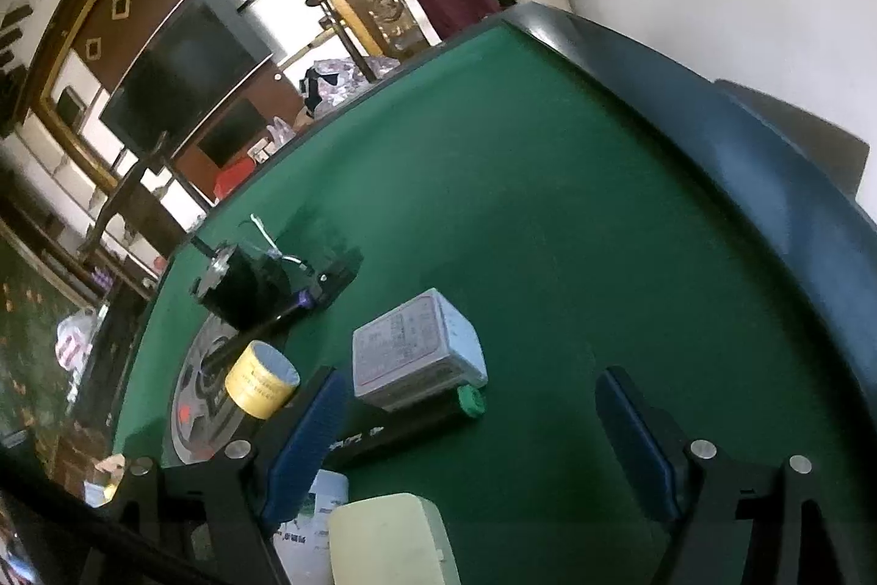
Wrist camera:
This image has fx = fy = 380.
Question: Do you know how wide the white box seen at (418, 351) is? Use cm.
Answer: roughly 5.5 cm

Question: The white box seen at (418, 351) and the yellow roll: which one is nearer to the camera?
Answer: the white box

